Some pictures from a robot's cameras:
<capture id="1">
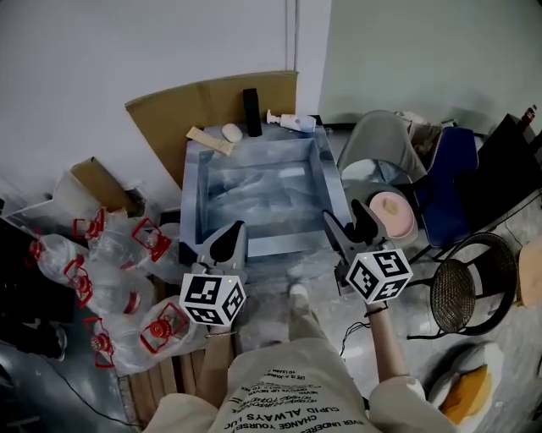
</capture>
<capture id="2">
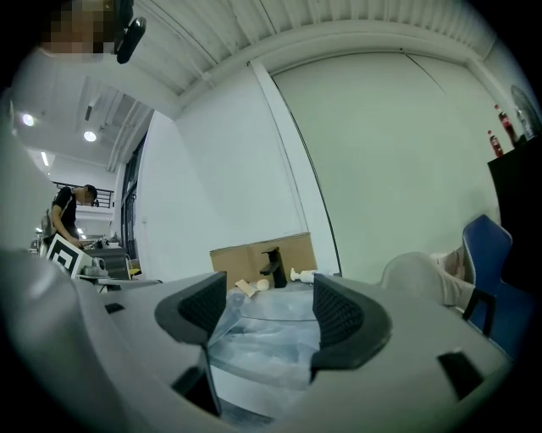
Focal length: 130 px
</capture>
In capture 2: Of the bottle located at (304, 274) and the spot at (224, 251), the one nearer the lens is the bottle located at (304, 274).
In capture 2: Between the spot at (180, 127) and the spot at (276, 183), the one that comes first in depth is the spot at (276, 183).
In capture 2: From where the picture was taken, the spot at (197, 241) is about 834 millimeters away.
